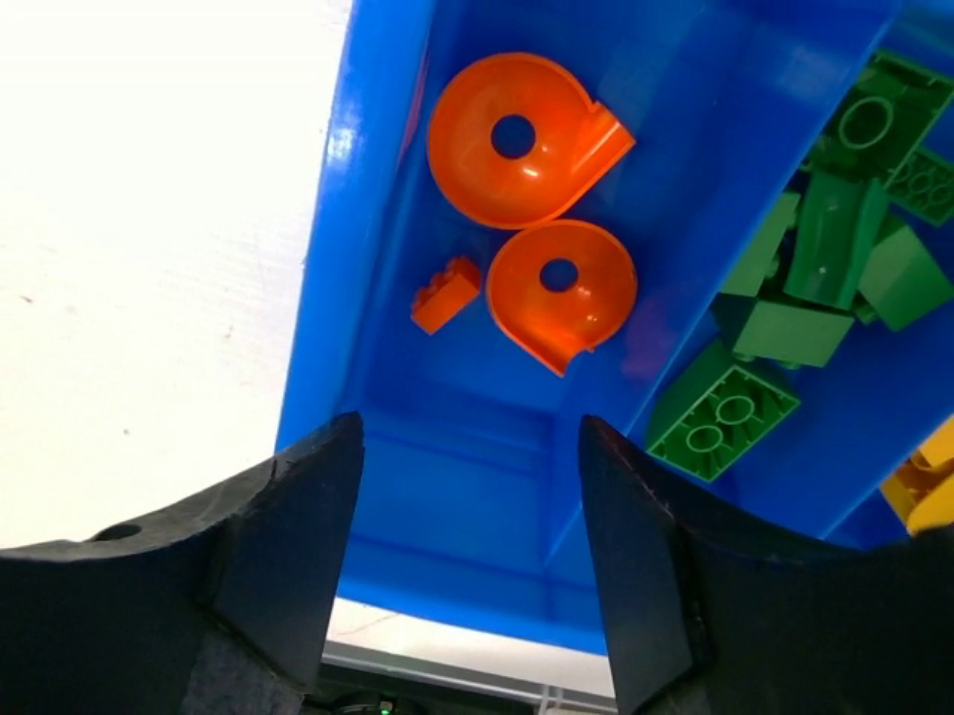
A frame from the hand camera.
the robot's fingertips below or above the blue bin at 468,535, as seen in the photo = above
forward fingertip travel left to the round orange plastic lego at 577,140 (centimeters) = 7.1
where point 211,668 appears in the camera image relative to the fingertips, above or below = below
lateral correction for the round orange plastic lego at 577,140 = right
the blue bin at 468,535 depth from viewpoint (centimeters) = 20.3
